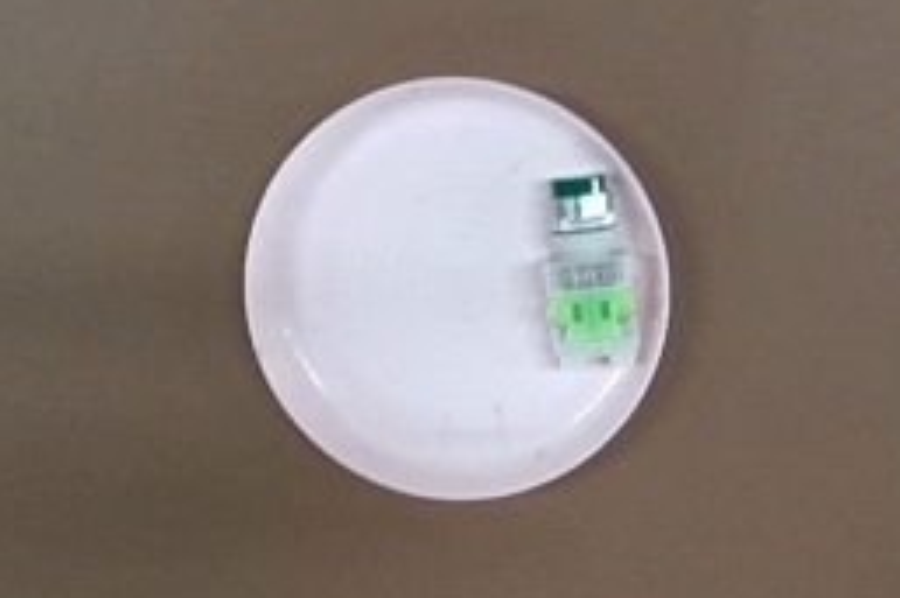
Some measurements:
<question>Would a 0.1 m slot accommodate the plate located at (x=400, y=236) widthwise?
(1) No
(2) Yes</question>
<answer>1</answer>
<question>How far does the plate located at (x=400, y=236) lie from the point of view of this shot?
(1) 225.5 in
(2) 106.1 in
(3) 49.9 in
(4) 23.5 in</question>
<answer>4</answer>
